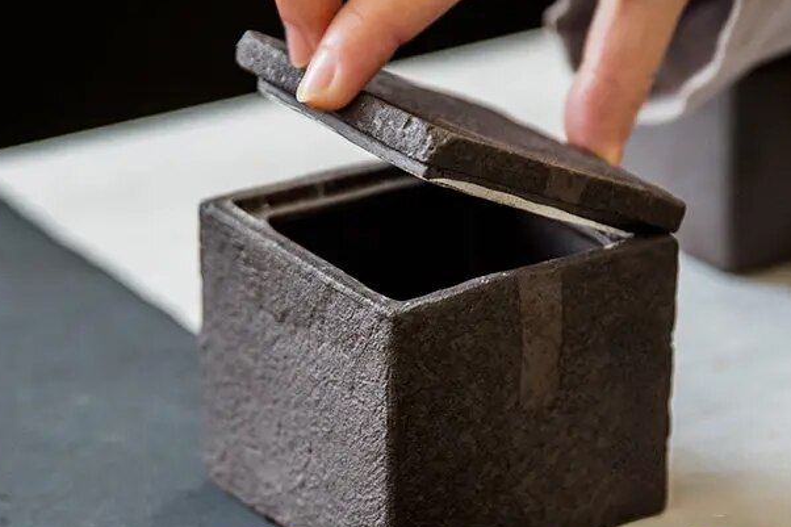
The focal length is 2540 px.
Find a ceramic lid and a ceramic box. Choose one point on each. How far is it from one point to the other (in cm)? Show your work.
Ceramic lid: pixel (469, 149), depth ≈ 53.8 cm
Ceramic box: pixel (436, 339), depth ≈ 54.3 cm
Difference in the image plane ≈ 4.1 cm
Depth difference = 54.3 - 53.8 = 0.5 cm
Total distance = √(difference in the image plane² + depth difference²) = √(4.1² + 0.5²) = 4.1 cm
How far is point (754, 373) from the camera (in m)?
0.663
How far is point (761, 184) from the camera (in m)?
0.708
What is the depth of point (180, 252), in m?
0.744
